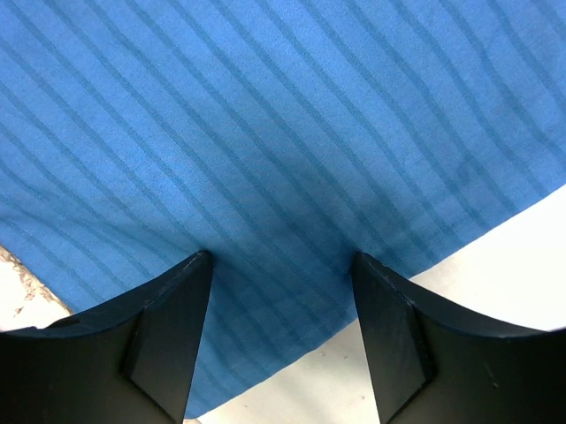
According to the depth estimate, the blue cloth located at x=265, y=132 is 132 mm from the camera.
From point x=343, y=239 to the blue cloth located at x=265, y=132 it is 53 mm.
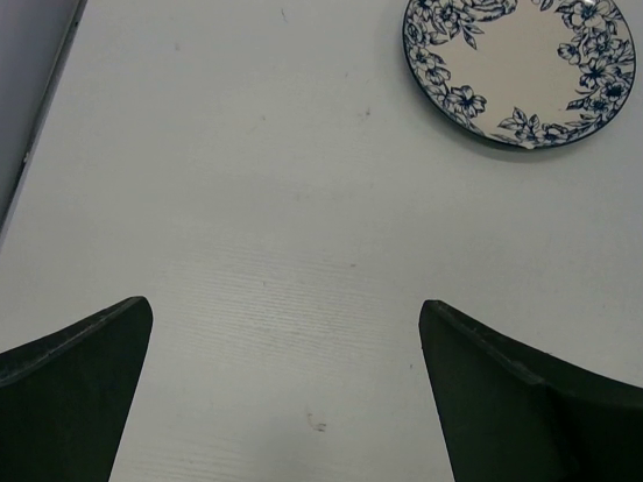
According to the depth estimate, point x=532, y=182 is 407 mm from the camera.
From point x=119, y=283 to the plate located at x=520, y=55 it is 418 mm.
